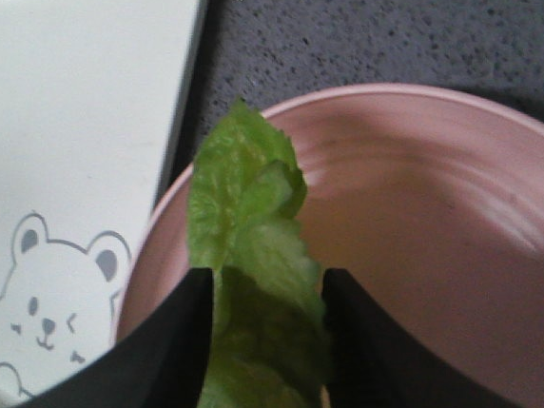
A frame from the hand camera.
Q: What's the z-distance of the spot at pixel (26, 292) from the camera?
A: ~268 mm
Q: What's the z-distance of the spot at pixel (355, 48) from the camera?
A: ~185 mm
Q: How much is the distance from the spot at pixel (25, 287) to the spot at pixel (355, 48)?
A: ~220 mm
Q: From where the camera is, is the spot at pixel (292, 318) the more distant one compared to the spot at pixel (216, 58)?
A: no
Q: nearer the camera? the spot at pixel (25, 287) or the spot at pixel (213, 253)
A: the spot at pixel (213, 253)
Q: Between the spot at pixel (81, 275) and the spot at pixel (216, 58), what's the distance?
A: ~131 mm
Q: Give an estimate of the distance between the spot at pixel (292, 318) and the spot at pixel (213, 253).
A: ~32 mm
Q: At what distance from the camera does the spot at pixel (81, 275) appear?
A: ~245 mm
